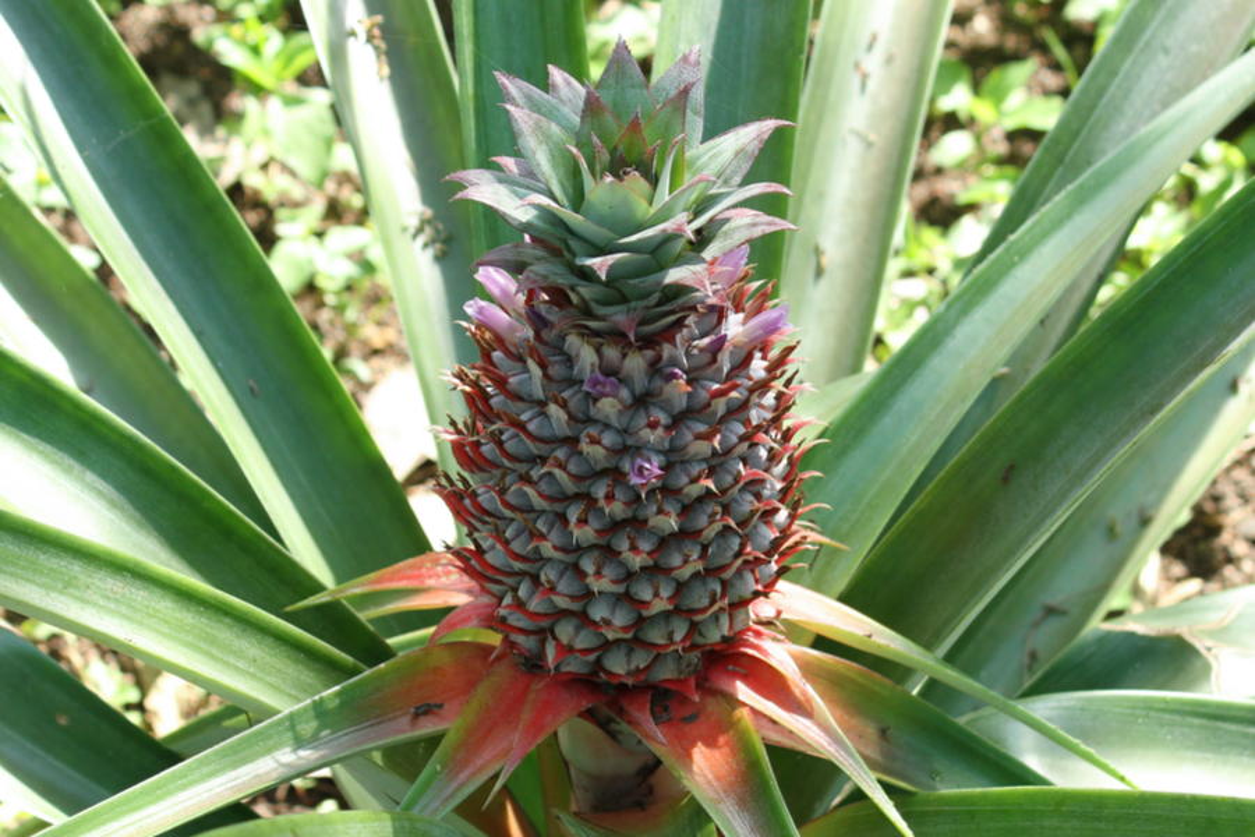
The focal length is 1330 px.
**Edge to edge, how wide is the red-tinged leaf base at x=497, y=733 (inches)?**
0.8in

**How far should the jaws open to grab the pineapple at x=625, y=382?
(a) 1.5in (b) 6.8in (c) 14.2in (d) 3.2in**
d

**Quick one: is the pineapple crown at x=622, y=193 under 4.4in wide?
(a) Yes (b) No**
a

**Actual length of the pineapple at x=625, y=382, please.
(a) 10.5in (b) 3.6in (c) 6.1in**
c

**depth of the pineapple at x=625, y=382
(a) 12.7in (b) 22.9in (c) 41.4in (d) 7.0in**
a

